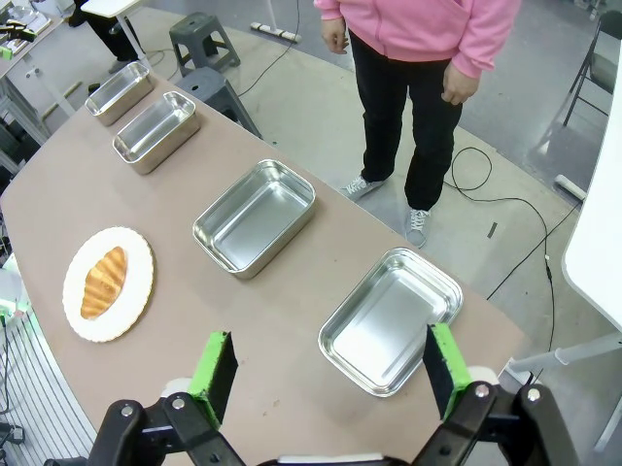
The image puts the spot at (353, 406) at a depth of 0.446m.
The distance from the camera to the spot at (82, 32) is 3.152m.
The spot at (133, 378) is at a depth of 0.496m.
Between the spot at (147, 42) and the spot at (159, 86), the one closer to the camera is the spot at (159, 86).
